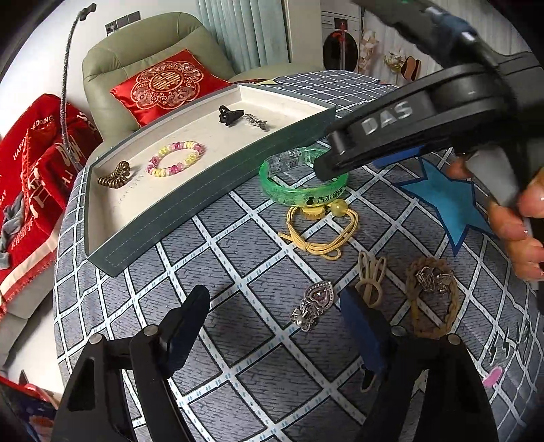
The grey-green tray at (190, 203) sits 16.1 centimeters from the camera.
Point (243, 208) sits 17.1 centimeters from the camera.
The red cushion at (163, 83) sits 59.2 centimeters from the camera.
